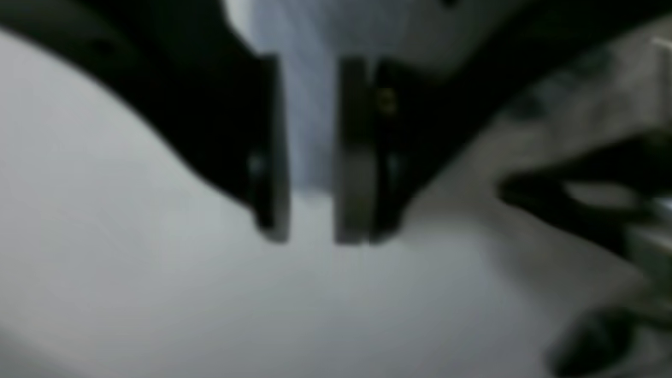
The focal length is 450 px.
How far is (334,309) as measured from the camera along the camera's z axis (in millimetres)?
407

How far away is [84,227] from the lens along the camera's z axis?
319mm

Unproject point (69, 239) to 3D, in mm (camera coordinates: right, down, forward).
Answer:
(-190, 36, 321)

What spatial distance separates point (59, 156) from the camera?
29.0cm

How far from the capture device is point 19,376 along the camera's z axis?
37.1 cm

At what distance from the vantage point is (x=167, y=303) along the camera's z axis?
14.44 inches

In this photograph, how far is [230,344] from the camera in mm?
403

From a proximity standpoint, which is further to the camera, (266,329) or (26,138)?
(266,329)

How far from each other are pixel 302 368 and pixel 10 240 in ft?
0.870

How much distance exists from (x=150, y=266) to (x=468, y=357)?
324 mm

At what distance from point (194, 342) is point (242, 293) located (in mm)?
65

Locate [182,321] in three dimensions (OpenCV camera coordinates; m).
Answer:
(-0.128, 0.110, 0.379)

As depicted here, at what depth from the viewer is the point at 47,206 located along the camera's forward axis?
0.305 meters

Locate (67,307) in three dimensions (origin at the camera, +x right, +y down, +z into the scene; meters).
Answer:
(-0.206, 0.091, 0.349)

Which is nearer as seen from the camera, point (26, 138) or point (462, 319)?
point (26, 138)

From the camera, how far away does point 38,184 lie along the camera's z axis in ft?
0.973

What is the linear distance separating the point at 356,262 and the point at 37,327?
256 mm

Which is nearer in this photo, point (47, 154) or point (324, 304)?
point (47, 154)

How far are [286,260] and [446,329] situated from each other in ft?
0.603

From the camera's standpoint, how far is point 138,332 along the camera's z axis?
37.5 centimetres

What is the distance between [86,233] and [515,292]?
0.372m
